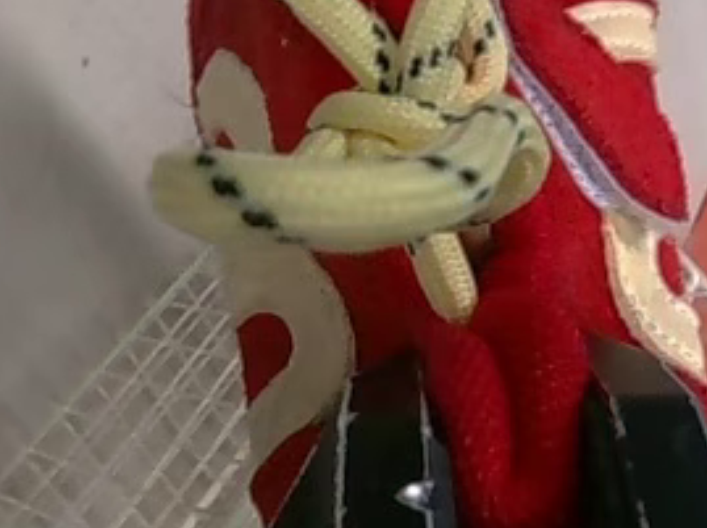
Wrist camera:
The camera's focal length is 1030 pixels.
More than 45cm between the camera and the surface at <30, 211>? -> no
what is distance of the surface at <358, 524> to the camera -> 6.4cm
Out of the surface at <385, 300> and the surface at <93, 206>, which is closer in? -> the surface at <385, 300>
